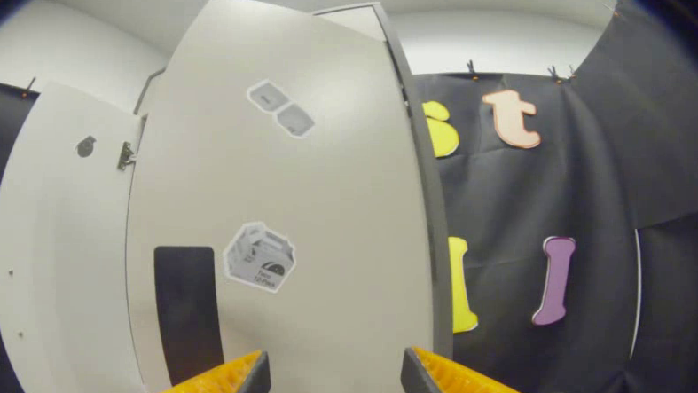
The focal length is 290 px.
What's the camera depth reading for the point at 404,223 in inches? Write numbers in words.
ten inches
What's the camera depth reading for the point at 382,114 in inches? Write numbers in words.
eleven inches
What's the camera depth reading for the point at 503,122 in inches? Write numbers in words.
thirty-two inches
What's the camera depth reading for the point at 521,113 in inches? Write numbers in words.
thirty-one inches
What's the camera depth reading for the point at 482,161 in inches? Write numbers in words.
thirty-one inches
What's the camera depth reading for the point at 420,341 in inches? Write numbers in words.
nine inches
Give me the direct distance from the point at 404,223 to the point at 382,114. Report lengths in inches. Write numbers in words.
five inches
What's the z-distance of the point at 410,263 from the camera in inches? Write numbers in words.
ten inches
